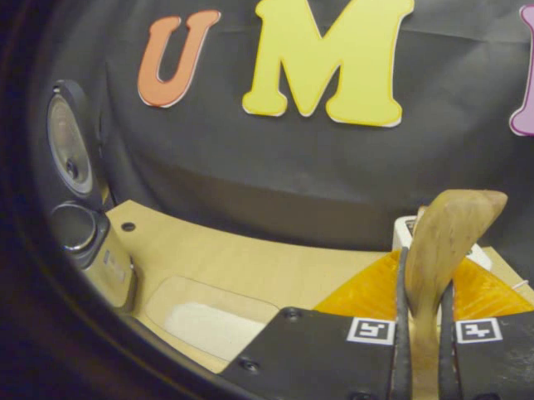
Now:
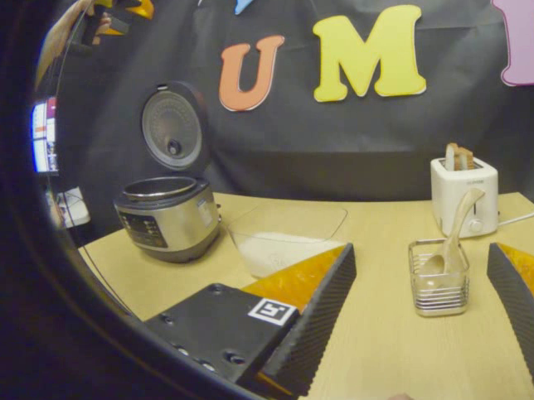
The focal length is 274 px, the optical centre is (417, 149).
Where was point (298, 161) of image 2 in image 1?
[217, 189]
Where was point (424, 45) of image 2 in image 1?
[410, 55]
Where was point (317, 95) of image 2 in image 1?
[247, 104]
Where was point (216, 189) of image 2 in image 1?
[135, 198]
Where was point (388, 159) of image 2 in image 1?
[333, 207]
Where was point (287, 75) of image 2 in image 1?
[213, 68]
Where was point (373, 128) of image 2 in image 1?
[318, 164]
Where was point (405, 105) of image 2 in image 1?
[366, 139]
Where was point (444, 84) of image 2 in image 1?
[427, 120]
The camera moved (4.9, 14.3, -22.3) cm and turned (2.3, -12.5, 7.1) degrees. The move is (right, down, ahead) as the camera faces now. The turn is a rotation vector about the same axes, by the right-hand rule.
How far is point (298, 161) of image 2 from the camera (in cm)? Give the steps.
In image 1: (217, 189)
Lens distortion: too large to triangulate
Depth ≈ 83.4 cm
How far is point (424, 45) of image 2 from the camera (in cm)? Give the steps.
In image 1: (410, 55)
Lens distortion: too large to triangulate
Depth ≈ 72.0 cm
